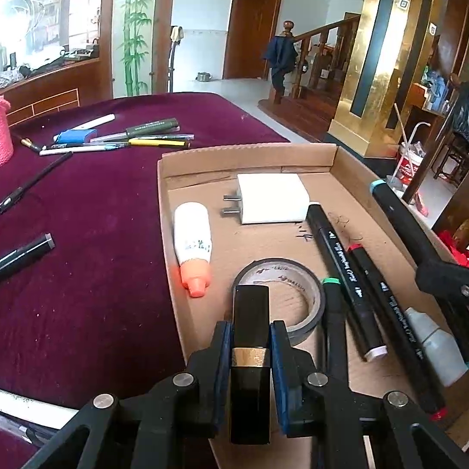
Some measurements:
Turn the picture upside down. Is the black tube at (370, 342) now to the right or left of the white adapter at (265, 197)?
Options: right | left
left
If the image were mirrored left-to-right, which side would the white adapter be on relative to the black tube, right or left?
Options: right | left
right
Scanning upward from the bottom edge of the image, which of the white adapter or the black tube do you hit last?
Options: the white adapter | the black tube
the white adapter
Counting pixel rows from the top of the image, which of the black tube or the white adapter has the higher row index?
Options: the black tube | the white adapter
the black tube
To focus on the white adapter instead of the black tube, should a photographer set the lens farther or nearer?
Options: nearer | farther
farther
